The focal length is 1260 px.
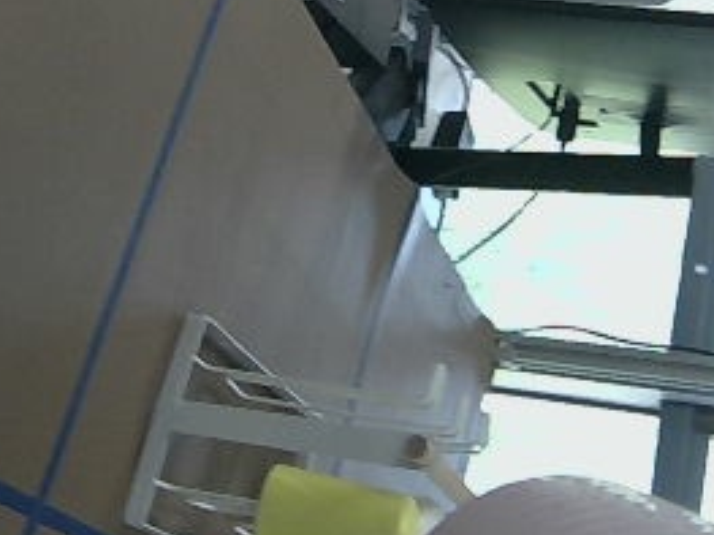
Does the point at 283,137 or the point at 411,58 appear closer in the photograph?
the point at 283,137

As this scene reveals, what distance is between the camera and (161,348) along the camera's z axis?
77.1 centimetres

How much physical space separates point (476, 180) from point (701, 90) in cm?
25.3

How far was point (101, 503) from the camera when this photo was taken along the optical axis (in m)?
0.728

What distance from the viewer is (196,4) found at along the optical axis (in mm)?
765

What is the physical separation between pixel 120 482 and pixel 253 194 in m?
0.223

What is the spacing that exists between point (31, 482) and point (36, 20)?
0.237 m

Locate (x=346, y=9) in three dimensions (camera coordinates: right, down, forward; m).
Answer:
(-0.009, -0.222, 1.074)

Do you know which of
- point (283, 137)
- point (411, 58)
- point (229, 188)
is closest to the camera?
point (229, 188)

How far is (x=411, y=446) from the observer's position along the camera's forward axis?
71.4cm

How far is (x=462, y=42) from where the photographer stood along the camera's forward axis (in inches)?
44.47

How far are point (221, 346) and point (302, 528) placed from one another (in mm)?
159

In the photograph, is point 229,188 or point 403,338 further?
point 403,338

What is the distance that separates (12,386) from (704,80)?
69.6cm

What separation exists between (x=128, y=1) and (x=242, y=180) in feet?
0.605

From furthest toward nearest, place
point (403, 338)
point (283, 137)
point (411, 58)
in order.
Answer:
1. point (411, 58)
2. point (403, 338)
3. point (283, 137)

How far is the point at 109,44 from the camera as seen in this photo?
68.3 cm

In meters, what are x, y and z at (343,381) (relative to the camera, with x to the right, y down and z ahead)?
(-0.012, 0.094, 1.061)

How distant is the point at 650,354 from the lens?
1403mm

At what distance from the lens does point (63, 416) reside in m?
0.682

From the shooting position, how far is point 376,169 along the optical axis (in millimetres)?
1075

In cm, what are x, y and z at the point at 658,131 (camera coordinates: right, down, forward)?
(29.6, -13.4, 124.9)

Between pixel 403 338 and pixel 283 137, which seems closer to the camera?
pixel 283 137
